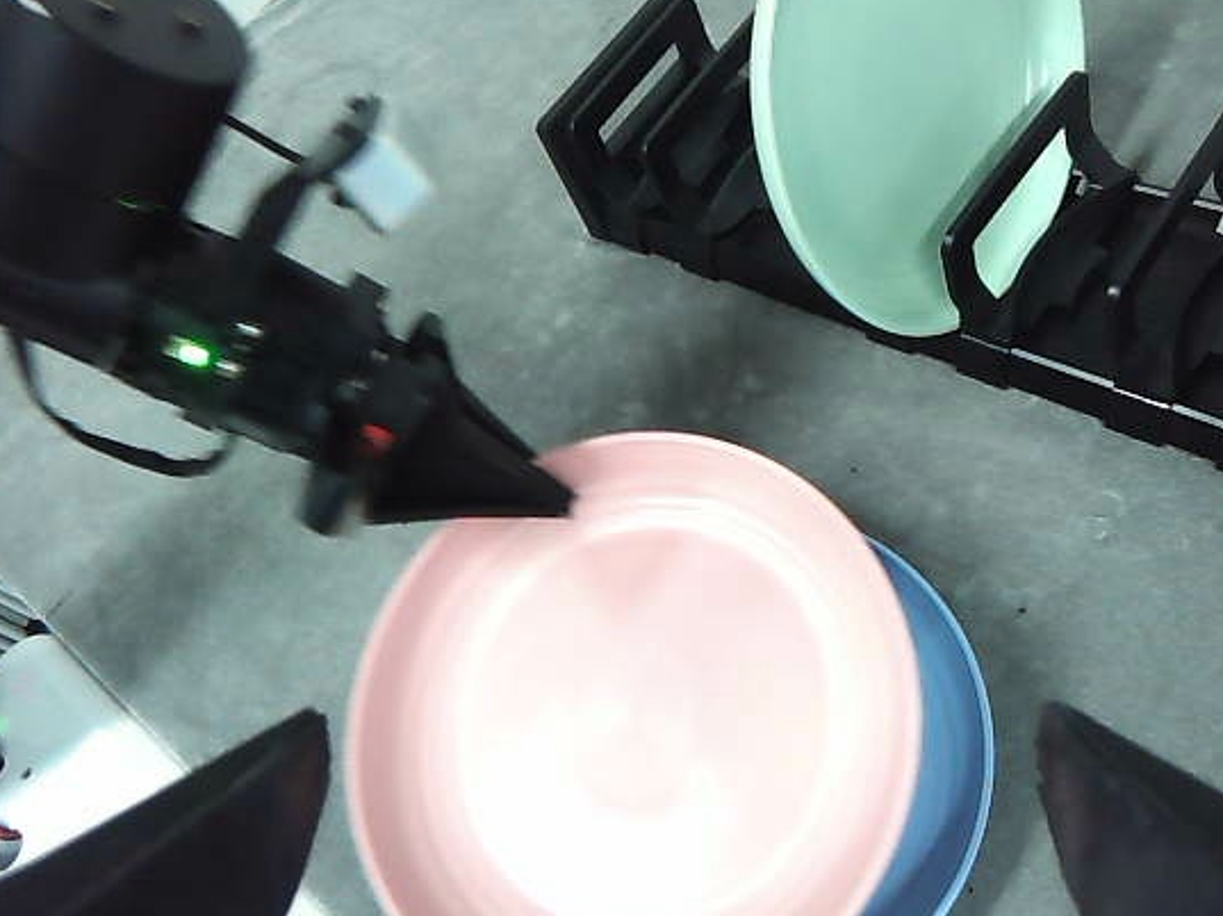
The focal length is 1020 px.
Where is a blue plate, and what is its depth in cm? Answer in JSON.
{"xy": [950, 748], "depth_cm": 36.8}
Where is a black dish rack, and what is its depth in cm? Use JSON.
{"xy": [1212, 292], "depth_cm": 42.2}
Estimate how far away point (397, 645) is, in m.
0.367
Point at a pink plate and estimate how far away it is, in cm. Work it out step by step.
Location: (645, 748)
Edge pixels: (347, 738), (994, 738)
Size in pixels = 994 - 347 = 647 px
Real size ≈ 22.3 cm
Depth = focal length · real size / size in pixels = 1020 · 22.3 / 647 = 35.2 cm
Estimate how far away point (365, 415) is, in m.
0.321
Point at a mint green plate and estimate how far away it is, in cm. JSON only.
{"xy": [916, 135], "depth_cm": 44.2}
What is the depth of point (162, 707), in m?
0.507
